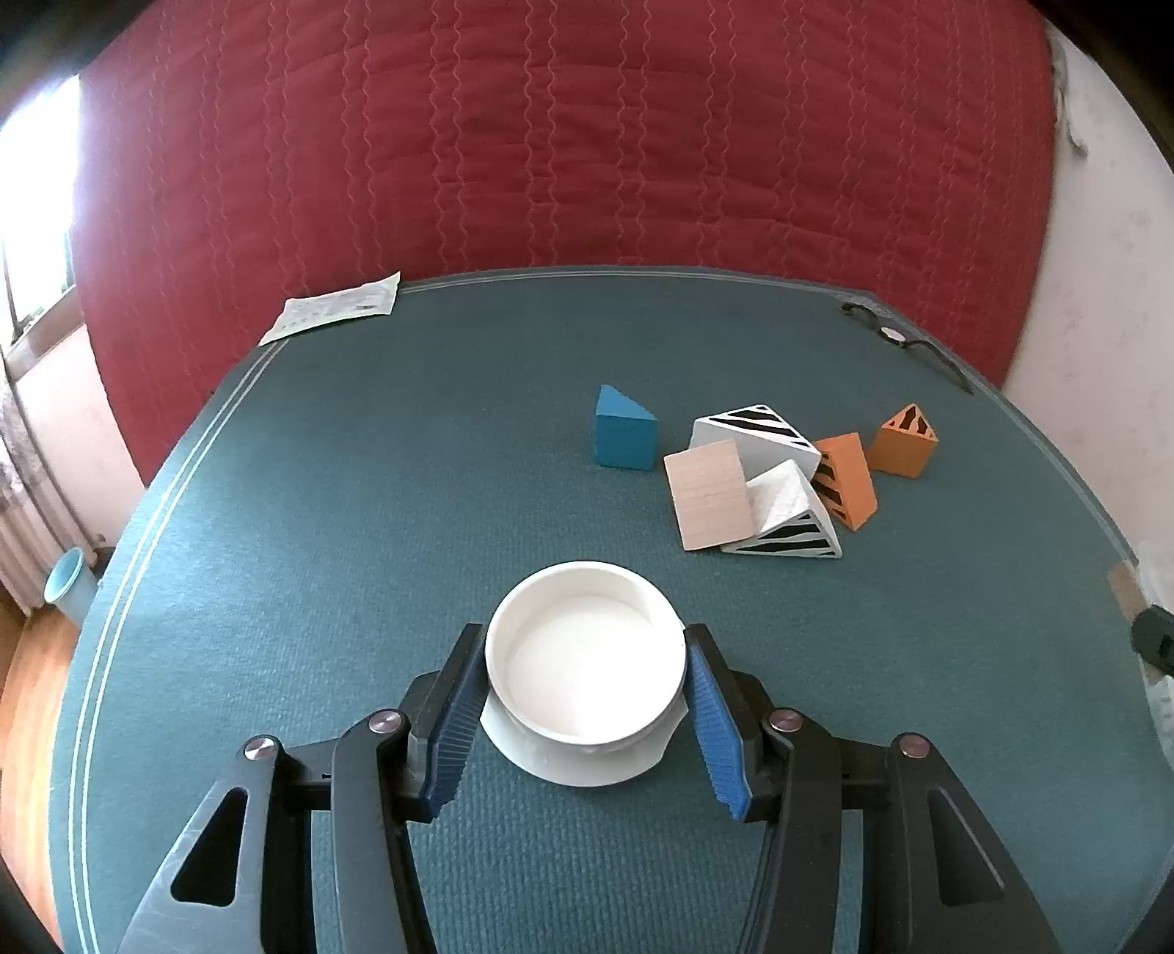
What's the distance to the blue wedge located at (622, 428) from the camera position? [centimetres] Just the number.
19.2
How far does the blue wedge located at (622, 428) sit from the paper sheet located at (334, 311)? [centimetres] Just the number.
34.9
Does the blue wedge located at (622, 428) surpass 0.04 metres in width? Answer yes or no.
No
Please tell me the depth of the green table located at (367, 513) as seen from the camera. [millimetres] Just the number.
186
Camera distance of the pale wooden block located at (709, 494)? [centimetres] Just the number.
17.0
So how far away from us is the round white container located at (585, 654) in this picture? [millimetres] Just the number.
109
